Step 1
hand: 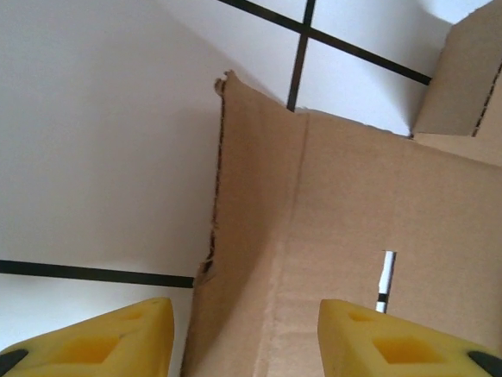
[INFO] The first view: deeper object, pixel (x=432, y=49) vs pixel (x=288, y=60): Pixel (x=432, y=49)
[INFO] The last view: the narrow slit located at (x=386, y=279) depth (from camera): 6.1 in
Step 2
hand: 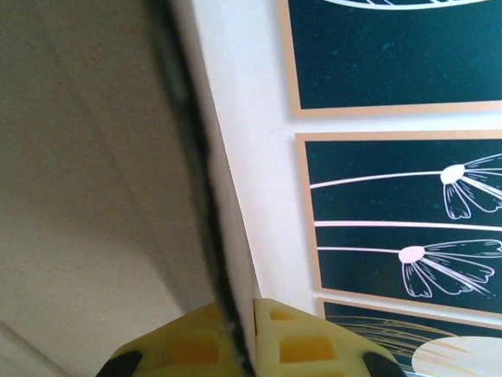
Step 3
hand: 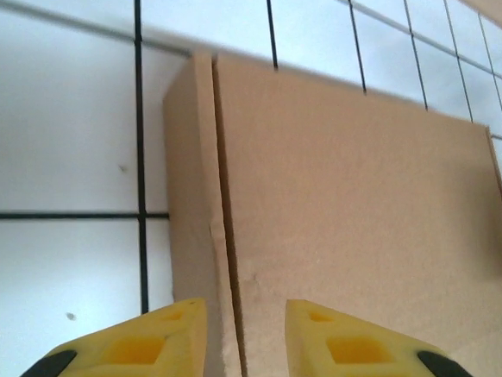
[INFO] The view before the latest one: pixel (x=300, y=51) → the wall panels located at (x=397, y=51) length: 3.7 in
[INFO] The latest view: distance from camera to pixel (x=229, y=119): 5.9 in
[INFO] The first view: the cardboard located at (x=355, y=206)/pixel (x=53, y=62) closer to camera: Pixel (x=53, y=62)
